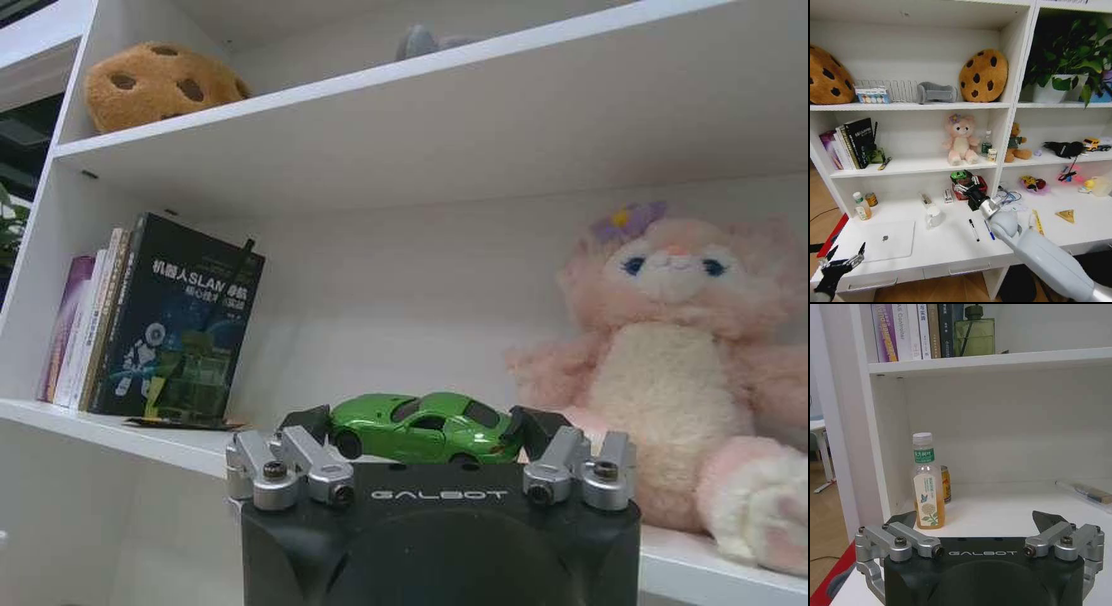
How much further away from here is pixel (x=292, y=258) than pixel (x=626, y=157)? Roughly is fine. 27 cm.
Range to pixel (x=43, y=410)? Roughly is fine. 55 cm.
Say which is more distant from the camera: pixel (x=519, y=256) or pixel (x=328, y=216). Pixel (x=328, y=216).
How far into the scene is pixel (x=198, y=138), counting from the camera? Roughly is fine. 56 cm.
